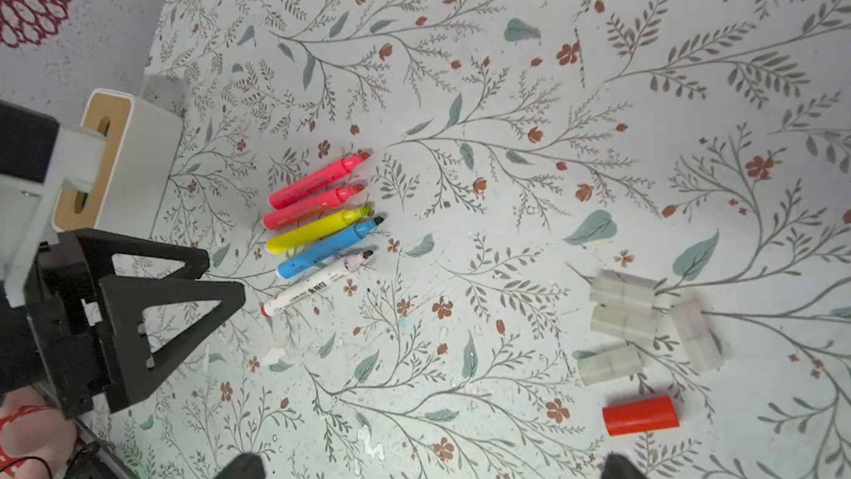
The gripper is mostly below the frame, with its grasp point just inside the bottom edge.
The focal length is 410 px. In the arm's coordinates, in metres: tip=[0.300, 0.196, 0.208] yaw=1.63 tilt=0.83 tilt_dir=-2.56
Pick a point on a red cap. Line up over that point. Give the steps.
Red cap: pixel (651, 413)
Where the gripper would land: (573, 391)
Error right in the picture ~ 0.044 m
Error up in the picture ~ -0.009 m
Picture right, in the arm's axes = (cos(yaw), sin(yaw)) = (cos(1.63), sin(1.63)) = (-0.059, 0.998)
Picture up, in the arm's axes = (-sin(yaw), cos(yaw)) = (-0.998, -0.059)
Move = error right * picture right + error up * picture up = 0.044 * (-0.059, 0.998) + (-0.009) * (-0.998, -0.059) = (0.006, 0.044) m
Target = tip + move = (0.300, 0.196) + (0.006, 0.044) = (0.306, 0.240) m
Distance to move = sqrt(0.006**2 + 0.044**2) = 0.044 m
Lined up before moving (within 0.02 m)? 0.044 >= 0.02, so no
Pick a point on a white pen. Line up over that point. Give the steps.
White pen: pixel (313, 282)
Where the gripper would land: (573, 391)
Error right in the picture ~ -0.220 m
Error up in the picture ~ 0.081 m
Picture right, in the arm's axes = (cos(yaw), sin(yaw)) = (cos(1.63), sin(1.63)) = (-0.059, 0.998)
Picture up, in the arm's axes = (-sin(yaw), cos(yaw)) = (-0.998, -0.059)
Move = error right * picture right + error up * picture up = -0.220 * (-0.059, 0.998) + 0.081 * (-0.998, -0.059) = (-0.068, -0.224) m
Target = tip + move = (0.300, 0.196) + (-0.068, -0.224) = (0.232, -0.028) m
Distance to move = sqrt((-0.068)**2 + (-0.224)**2) = 0.234 m
Lined up before moving (within 0.02 m)? 0.234 >= 0.02, so no
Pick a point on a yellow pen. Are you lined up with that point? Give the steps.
Yellow pen: pixel (337, 222)
Where the gripper would land: (573, 391)
Error right in the picture ~ -0.191 m
Error up in the picture ~ 0.130 m
Picture right, in the arm's axes = (cos(yaw), sin(yaw)) = (cos(1.63), sin(1.63)) = (-0.059, 0.998)
Picture up, in the arm's axes = (-sin(yaw), cos(yaw)) = (-0.998, -0.059)
Move = error right * picture right + error up * picture up = -0.191 * (-0.059, 0.998) + 0.130 * (-0.998, -0.059) = (-0.118, -0.198) m
Target = tip + move = (0.300, 0.196) + (-0.118, -0.198) = (0.182, -0.002) m
Distance to move = sqrt((-0.118)**2 + (-0.198)**2) = 0.230 m
Lined up (within 0.02 m)? 0.230 >= 0.02, so no
